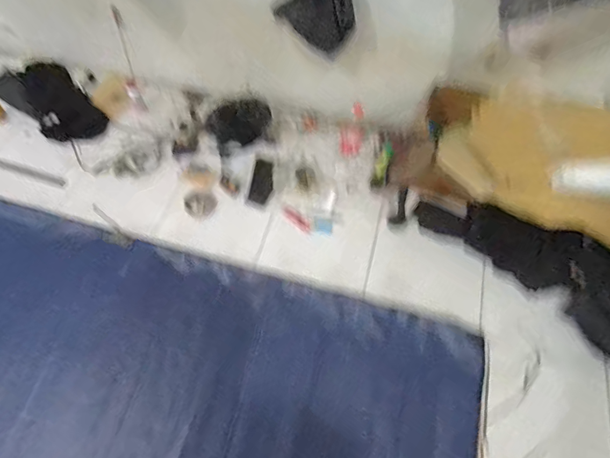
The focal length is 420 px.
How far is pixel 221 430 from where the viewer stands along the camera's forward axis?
1205 mm

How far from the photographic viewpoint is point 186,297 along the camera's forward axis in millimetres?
1389

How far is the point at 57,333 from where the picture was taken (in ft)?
4.157

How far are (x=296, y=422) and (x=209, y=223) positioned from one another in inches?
31.51

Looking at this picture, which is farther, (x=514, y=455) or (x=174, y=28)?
(x=174, y=28)

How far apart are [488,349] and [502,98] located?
91.6 centimetres

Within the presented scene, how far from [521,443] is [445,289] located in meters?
0.533

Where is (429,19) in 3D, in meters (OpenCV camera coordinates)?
(0.421, -0.712, 1.473)

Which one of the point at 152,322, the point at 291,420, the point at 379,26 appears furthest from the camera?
the point at 379,26

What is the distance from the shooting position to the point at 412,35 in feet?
4.985

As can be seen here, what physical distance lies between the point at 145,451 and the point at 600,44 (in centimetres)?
192.2

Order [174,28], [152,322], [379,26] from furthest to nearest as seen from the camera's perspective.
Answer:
1. [174,28]
2. [379,26]
3. [152,322]

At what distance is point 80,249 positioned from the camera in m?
1.354

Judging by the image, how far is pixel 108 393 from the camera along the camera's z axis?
4.065 feet

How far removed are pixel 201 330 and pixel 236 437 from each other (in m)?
0.351

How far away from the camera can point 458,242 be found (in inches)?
62.81

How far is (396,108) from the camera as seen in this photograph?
169.6 cm

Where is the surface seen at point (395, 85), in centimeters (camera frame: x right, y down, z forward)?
(34.5, -54.8, 164.5)

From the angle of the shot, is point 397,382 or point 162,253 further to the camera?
point 162,253

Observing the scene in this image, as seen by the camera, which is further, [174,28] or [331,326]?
[174,28]

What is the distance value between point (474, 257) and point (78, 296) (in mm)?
1390

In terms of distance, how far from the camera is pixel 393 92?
1.663m

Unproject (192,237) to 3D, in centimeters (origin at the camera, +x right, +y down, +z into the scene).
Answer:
(-44.7, 3.2, 161.6)
